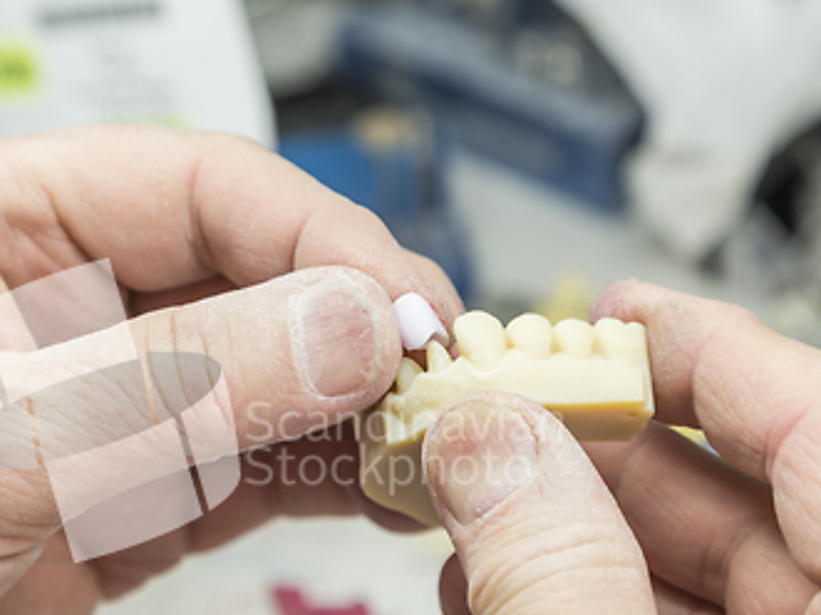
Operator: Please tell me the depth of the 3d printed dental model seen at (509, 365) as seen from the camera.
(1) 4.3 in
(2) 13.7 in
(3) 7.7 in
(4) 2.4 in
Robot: (3)
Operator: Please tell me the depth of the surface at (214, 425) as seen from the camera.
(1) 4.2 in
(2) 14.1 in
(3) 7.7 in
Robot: (3)
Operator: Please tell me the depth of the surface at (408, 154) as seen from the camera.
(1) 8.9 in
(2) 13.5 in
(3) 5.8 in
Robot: (2)
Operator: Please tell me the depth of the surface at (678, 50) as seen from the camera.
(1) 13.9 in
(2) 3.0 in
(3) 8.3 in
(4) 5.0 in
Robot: (1)
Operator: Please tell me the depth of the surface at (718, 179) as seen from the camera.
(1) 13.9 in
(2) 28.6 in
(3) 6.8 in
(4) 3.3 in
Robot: (1)
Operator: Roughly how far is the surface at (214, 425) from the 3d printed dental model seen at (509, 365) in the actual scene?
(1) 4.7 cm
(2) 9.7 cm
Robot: (1)
